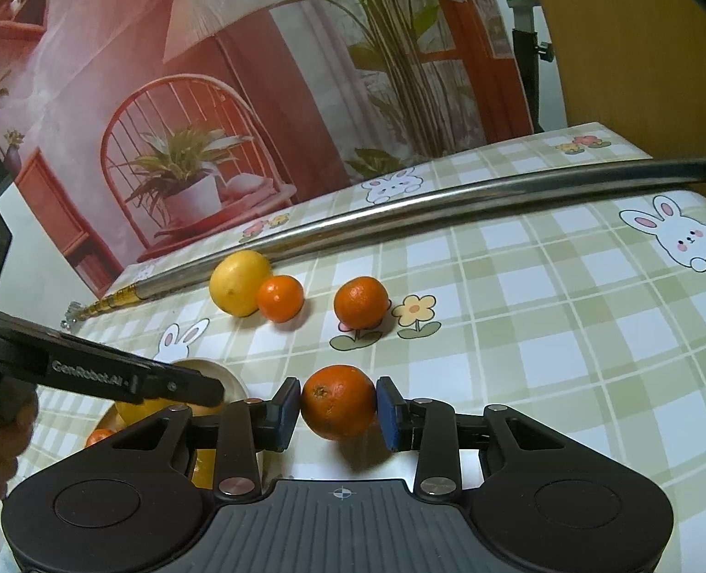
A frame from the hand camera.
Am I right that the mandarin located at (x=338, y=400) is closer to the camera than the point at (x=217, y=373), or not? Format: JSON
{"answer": true}

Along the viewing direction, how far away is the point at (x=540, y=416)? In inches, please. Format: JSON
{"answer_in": 5.6}

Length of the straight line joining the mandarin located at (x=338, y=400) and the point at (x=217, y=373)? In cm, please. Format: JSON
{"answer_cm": 12.9}

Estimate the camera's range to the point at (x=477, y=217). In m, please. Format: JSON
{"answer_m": 0.283}

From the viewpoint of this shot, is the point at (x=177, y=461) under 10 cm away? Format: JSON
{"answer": true}

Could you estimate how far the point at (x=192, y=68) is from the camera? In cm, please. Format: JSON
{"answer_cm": 49.7}

